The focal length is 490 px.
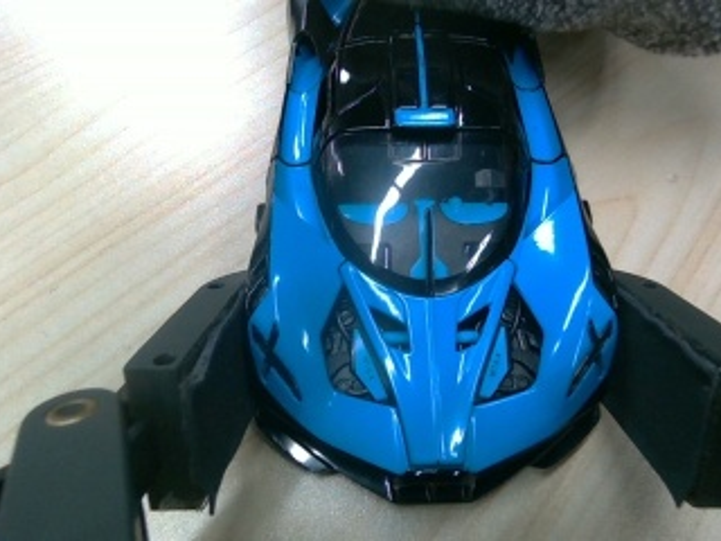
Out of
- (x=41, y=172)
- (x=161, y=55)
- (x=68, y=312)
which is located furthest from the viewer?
(x=161, y=55)

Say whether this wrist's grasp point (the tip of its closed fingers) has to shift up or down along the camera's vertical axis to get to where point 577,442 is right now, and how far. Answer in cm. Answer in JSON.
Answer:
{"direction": "down", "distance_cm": 2.2}

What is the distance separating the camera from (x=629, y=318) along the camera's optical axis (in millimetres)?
78

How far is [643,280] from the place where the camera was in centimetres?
8.5

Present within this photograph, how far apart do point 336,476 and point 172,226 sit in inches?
2.91

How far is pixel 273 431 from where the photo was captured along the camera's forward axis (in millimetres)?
81

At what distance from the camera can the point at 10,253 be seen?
12.3 cm

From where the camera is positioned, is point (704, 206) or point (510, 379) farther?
point (704, 206)

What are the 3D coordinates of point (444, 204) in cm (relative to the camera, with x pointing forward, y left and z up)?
(8.1, -1.4, 1.1)

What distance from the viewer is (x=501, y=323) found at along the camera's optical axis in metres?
0.076

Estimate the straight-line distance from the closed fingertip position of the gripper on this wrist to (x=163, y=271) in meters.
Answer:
0.062

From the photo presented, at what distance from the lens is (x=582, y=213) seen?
83 millimetres

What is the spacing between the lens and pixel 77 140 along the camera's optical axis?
14.2 cm

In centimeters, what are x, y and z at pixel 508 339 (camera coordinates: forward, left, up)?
(7.5, -2.3, -1.1)

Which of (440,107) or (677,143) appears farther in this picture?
(677,143)

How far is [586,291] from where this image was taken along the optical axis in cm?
7.7

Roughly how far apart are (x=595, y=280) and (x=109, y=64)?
0.520 feet

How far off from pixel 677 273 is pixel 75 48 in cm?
19.2

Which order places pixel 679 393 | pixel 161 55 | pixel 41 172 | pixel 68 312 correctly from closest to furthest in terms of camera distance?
pixel 679 393, pixel 68 312, pixel 41 172, pixel 161 55

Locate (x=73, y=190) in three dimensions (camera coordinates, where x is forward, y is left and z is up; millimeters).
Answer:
(133, 77, 21)

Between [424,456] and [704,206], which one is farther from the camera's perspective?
[704,206]

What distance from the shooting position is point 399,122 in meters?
0.083

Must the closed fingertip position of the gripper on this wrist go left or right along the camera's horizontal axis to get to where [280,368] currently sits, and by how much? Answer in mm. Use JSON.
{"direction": "left", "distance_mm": 26}

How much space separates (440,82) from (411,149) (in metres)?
0.015

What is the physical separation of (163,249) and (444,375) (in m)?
0.082

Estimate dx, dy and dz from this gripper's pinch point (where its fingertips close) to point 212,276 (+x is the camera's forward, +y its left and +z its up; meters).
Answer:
(0.005, 0.049, 0.006)

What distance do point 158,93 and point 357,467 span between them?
0.426 ft
